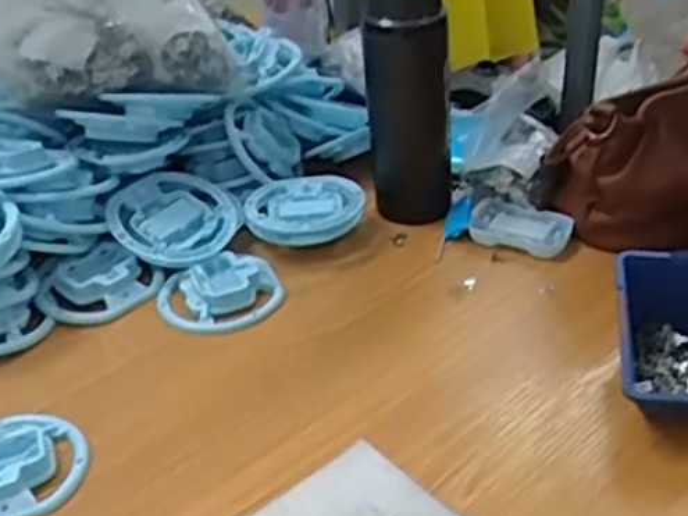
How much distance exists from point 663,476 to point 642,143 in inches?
10.74

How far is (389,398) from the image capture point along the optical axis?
2.019 feet

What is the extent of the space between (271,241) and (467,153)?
195 mm

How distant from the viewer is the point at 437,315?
691mm

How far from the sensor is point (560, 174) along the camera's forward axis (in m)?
0.738

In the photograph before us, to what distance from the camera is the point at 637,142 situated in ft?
2.174

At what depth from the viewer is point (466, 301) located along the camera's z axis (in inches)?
27.49

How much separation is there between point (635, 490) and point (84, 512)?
35.2 centimetres

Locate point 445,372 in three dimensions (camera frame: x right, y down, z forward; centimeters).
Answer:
(7.7, 8.6, 63.7)

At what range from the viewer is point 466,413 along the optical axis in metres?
0.600

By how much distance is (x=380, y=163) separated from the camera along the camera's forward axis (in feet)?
2.552

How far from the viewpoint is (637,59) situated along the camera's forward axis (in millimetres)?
2153

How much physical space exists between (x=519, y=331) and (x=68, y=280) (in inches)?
14.51

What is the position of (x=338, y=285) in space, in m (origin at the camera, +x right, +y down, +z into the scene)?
(-0.003, 0.024, 0.719)

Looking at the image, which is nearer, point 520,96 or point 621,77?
point 520,96

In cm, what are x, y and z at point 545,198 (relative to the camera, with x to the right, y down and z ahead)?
(18.2, -5.4, 76.0)

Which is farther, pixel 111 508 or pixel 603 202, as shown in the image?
pixel 603 202

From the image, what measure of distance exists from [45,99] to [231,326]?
253 millimetres

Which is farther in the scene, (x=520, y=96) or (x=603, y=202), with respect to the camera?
(x=520, y=96)

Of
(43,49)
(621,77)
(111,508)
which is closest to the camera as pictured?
(111,508)

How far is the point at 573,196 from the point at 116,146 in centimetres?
39.8

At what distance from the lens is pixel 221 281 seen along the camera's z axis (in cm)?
71.8

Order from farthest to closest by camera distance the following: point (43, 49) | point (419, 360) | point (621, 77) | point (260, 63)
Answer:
point (621, 77) > point (260, 63) > point (43, 49) > point (419, 360)
